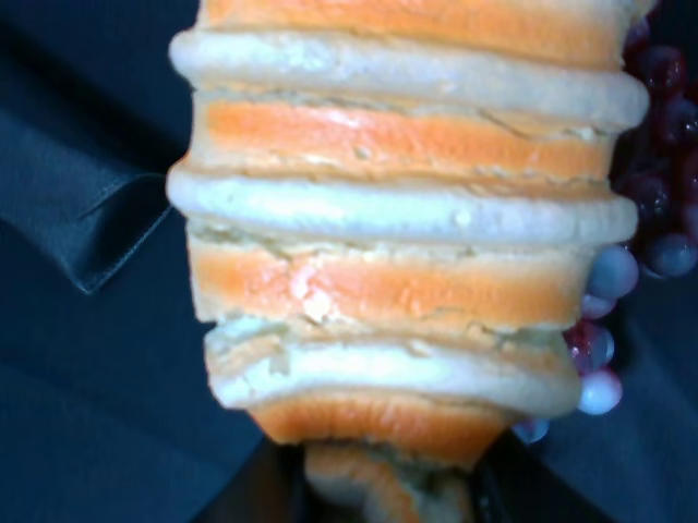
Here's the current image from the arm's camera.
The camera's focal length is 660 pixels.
How far from the camera would you say the spot at pixel (587,478) is?
Approximately 0.267 meters.
How far from the camera would you say the spot at pixel (334,417) is?
Approximately 0.079 meters.
How far from the camera would you say the spot at pixel (50,141) is?
Approximately 0.297 meters.
How far from the camera would you say the spot at pixel (47,147) is?
Approximately 0.297 meters.
